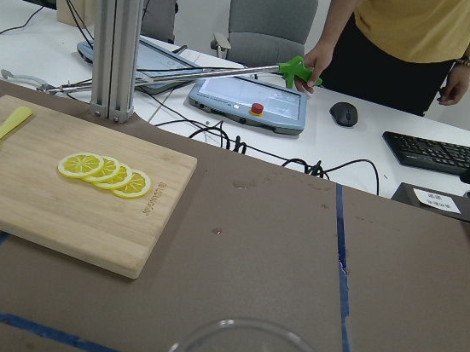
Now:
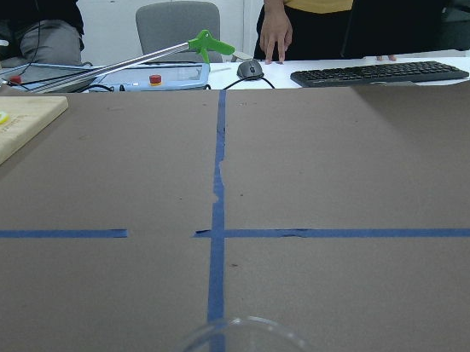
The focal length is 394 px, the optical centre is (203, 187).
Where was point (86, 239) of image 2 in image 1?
out of view
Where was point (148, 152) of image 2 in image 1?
[279, 278]
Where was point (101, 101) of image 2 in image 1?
[224, 165]
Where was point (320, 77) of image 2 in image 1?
[413, 151]
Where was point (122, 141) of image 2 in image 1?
[253, 248]
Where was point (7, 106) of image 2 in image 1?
[145, 160]
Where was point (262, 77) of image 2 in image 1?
[354, 124]
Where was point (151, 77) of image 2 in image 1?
[253, 106]
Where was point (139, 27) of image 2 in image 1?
out of view
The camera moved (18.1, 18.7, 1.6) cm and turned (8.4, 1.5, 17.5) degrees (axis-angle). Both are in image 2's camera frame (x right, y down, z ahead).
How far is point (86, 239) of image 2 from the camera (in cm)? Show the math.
In image 1: out of view, so can't triangulate
Depth by eye ≈ 30.5 cm
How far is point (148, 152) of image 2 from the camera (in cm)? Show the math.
In image 1: (279, 278)
Lens distortion: small
With the camera's turn undone = (279, 278) rotated by (-8.4, -1.5, -17.5) degrees = (305, 313)
Parallax in y = 313 − 152 = 161 px
Pixels from centre = 313 − 187 = 126 px
Depth = (focal length × move down − pixels from centre × move ahead) / parallax = (394 × 18.7 − 126 × 1.6) / 161 = (7367.8 − 201.6) / 161 = 7166.2 / 161 = 44.5 cm
